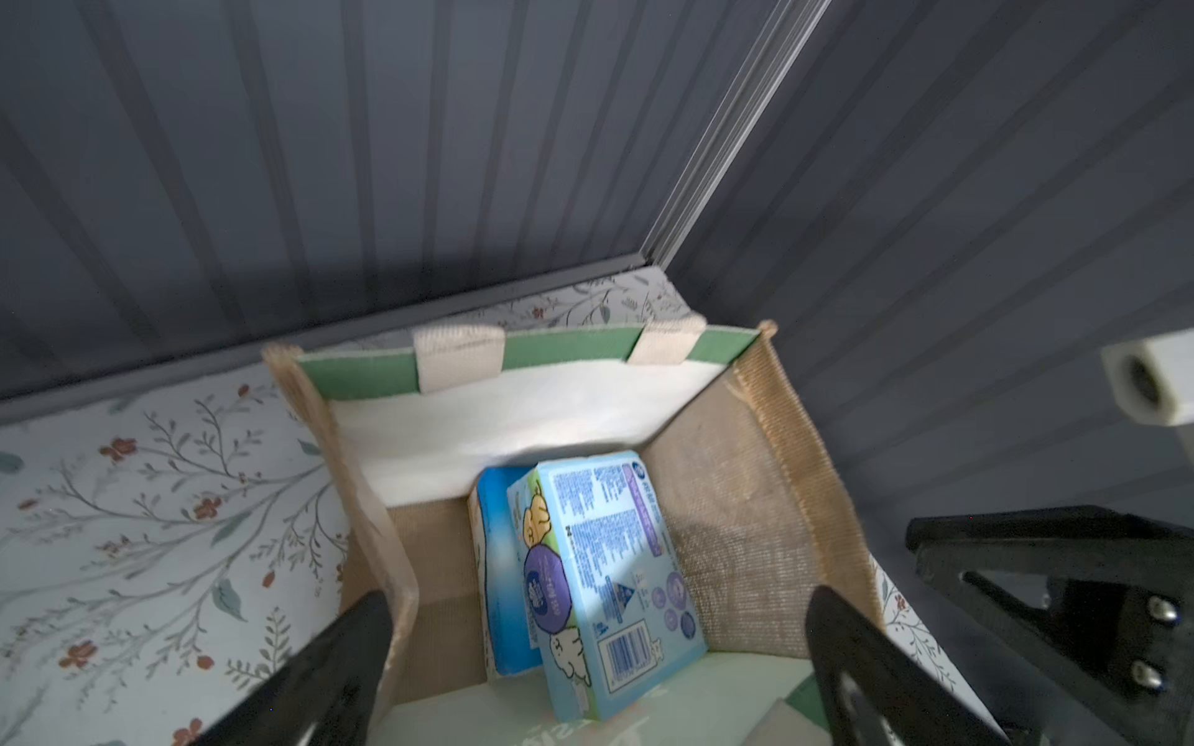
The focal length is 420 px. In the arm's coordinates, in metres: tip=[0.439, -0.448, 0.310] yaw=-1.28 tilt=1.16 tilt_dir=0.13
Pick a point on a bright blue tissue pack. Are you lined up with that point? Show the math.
Bright blue tissue pack: at (512, 648)
Spot straight below the gripper: (460, 683)
Error right in the picture ≈ 0.023 m
Error up in the picture ≈ 0.015 m
Picture right, in the arm's axes = (cos(yaw), sin(yaw)) = (cos(-1.28), sin(-1.28)) = (0.287, -0.958)
Picture up, in the arm's axes = (-sin(yaw), cos(yaw)) = (0.958, 0.287)
Move = error right × picture right + error up × picture up = 0.023 × (0.287, -0.958) + 0.015 × (0.958, 0.287) = (0.021, -0.018) m
New position = tip + move = (0.439, -0.448) + (0.021, -0.018) = (0.460, -0.466) m
Length of the move = √(0.021² + (-0.018)²) = 0.028 m
Lined up (within 0.02 m)? 0.028 ≥ 0.02, so no
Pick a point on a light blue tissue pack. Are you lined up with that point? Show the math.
Light blue tissue pack: at (611, 612)
Spot straight below the gripper: (460, 683)
Error right in the picture ≈ 0.070 m
Error up in the picture ≈ 0.028 m
Picture right, in the arm's axes = (cos(yaw), sin(yaw)) = (cos(-1.28), sin(-1.28)) = (0.287, -0.958)
Picture up, in the arm's axes = (-sin(yaw), cos(yaw)) = (0.958, 0.287)
Move = error right × picture right + error up × picture up = 0.070 × (0.287, -0.958) + 0.028 × (0.958, 0.287) = (0.047, -0.059) m
New position = tip + move = (0.439, -0.448) + (0.047, -0.059) = (0.486, -0.507) m
Length of the move = √(0.047² + (-0.059)²) = 0.075 m
Lined up (within 0.02 m)? 0.075 ≥ 0.02, so no
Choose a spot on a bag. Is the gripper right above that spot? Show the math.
Bag: at (681, 392)
Spot straight below the gripper: (460, 683)
Error right in the picture ≈ 0.099 m
Error up in the picture ≈ 0.147 m
Picture right, in the arm's axes = (cos(yaw), sin(yaw)) = (cos(-1.28), sin(-1.28)) = (0.287, -0.958)
Picture up, in the arm's axes = (-sin(yaw), cos(yaw)) = (0.958, 0.287)
Move = error right × picture right + error up × picture up = 0.099 × (0.287, -0.958) + 0.147 × (0.958, 0.287) = (0.169, -0.053) m
New position = tip + move = (0.439, -0.448) + (0.169, -0.053) = (0.608, -0.501) m
Length of the move = √(0.169² + (-0.053)²) = 0.177 m
Lined up (within 0.02 m)? 0.177 ≥ 0.02, so no
